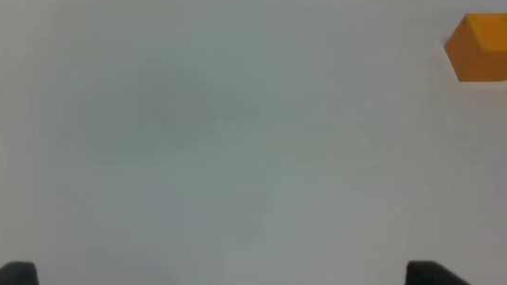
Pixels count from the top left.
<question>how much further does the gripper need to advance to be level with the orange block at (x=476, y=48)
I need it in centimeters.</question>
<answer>32.7cm</answer>
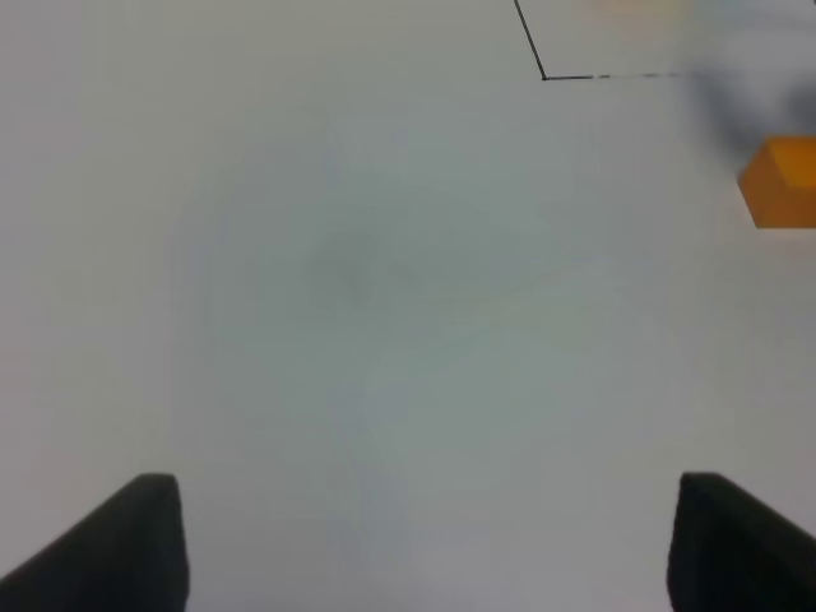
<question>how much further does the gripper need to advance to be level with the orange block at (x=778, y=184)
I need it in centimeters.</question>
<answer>32.4cm</answer>
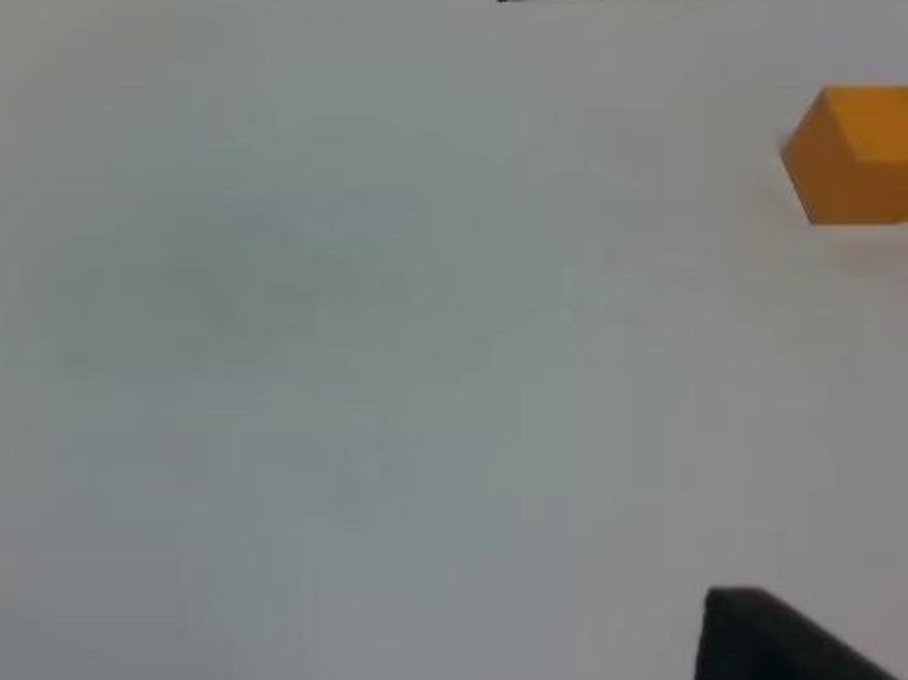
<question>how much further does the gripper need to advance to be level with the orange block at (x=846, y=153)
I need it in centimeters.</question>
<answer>32.7cm</answer>
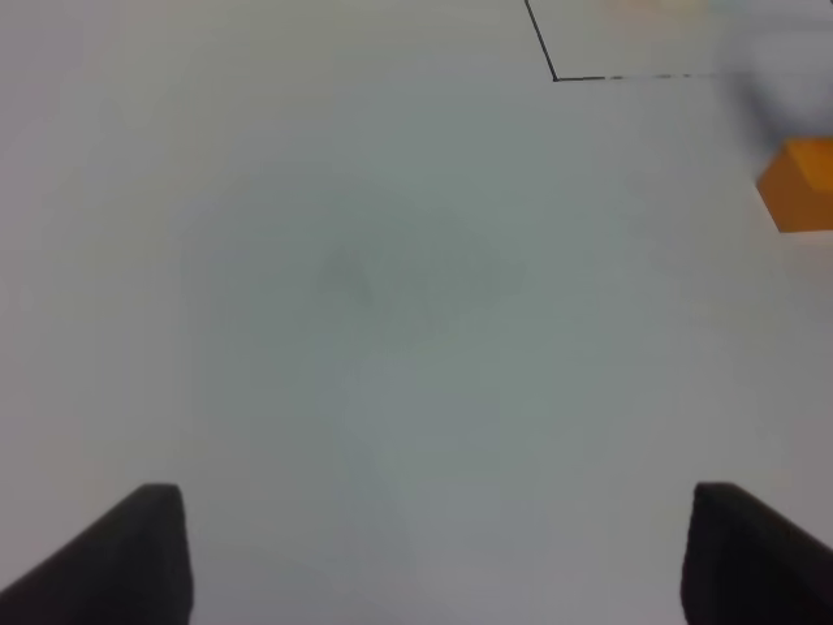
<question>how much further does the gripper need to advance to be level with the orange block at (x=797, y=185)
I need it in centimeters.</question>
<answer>32.3cm</answer>
